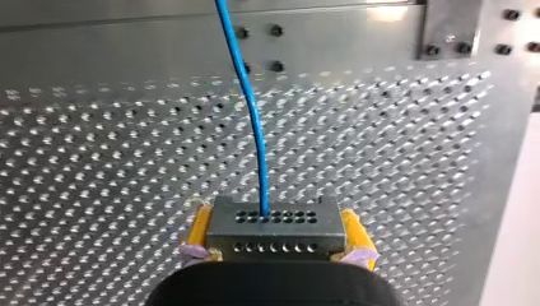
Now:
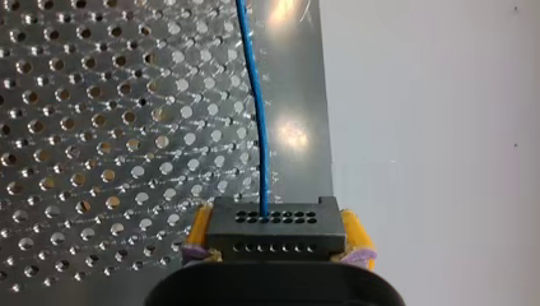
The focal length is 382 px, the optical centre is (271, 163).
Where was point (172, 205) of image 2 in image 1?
out of view
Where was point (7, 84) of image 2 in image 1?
out of view
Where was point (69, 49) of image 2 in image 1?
out of view
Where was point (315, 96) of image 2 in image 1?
out of view
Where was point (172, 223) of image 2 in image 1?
out of view
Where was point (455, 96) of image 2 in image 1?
out of view
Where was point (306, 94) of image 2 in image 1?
out of view
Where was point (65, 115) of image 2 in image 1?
out of view
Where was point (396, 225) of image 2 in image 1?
out of view
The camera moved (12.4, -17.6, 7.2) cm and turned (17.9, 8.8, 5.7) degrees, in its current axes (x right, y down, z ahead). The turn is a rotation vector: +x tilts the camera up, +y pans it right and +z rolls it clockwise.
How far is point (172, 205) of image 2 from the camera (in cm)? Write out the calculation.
In image 1: out of view, so can't triangulate
Depth ≈ 28.9 cm
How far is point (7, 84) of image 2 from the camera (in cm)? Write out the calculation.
In image 1: out of view, so can't triangulate
Depth ≈ 25.3 cm
